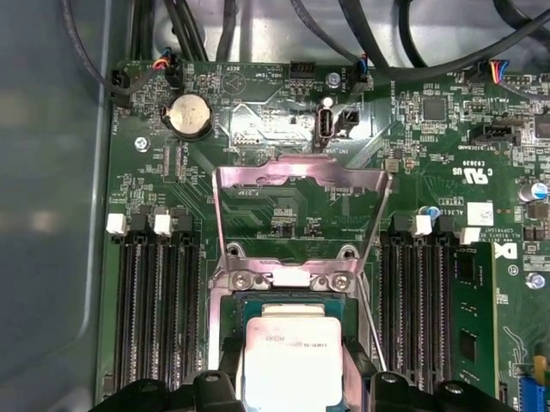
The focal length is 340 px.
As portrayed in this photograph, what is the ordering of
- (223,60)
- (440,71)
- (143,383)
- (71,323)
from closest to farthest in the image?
(143,383) → (71,323) → (440,71) → (223,60)

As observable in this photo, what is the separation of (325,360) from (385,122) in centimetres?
11.7

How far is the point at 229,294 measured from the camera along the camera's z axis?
0.527ft

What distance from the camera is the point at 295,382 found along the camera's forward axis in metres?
0.15

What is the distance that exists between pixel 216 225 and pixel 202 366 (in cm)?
6.6

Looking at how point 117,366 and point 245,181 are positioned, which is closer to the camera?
point 245,181

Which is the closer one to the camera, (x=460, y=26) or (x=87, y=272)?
(x=87, y=272)

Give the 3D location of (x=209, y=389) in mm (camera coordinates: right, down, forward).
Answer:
(-19, 52, 98)

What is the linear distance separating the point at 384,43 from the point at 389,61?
0.036 feet

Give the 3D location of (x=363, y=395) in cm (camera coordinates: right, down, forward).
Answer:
(2.9, 6.1, 11.1)

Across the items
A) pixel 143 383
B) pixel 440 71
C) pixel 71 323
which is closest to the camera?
pixel 143 383

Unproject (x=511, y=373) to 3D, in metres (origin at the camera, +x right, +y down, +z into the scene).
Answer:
(0.115, 0.079, 0.162)

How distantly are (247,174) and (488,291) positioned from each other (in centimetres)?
10.6

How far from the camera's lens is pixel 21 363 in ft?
0.37

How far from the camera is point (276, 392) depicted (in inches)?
5.79

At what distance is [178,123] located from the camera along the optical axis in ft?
0.54

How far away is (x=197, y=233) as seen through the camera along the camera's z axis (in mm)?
164

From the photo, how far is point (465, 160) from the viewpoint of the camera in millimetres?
171

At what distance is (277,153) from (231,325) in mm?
86

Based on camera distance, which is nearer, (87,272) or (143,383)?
(143,383)

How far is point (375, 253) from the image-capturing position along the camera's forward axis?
0.17 m

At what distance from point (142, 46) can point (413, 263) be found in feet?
0.60

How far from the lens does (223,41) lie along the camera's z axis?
188 millimetres
